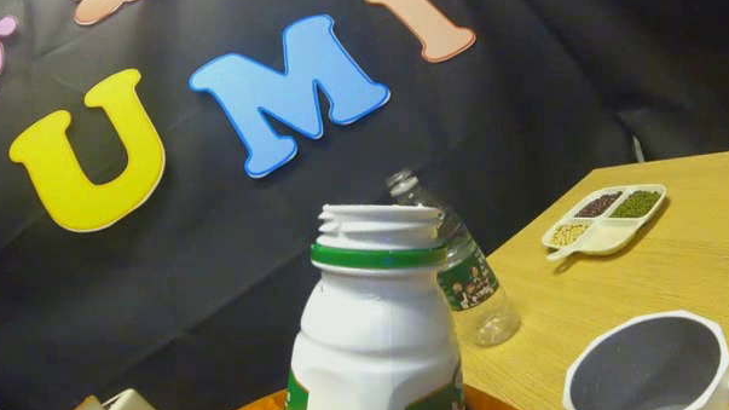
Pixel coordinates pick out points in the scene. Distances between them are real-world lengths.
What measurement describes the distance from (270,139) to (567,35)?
760mm

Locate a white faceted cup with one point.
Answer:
(660, 394)

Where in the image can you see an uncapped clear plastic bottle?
(469,273)

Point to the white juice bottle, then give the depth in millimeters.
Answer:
(376, 400), 88 millimeters

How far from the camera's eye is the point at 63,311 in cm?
52.6

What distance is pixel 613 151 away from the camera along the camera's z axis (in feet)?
2.759

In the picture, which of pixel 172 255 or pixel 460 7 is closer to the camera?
pixel 172 255

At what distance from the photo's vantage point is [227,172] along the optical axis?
647 millimetres

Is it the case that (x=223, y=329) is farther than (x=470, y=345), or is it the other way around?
(x=223, y=329)

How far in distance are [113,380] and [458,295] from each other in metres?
0.615

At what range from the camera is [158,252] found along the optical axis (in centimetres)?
59.8

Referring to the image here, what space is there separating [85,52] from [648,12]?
1.217 meters

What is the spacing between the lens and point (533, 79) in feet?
2.662

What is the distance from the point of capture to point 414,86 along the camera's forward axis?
2.465 feet

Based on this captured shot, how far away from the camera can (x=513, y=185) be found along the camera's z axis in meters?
0.770

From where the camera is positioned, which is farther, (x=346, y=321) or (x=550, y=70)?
(x=550, y=70)

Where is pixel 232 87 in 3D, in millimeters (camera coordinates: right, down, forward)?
(-240, -247, 667)

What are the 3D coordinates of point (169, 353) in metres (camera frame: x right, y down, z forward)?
(-0.336, 0.281, 0.572)

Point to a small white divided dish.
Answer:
(606,219)

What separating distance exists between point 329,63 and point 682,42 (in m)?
0.796

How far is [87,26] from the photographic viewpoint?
1.985 feet
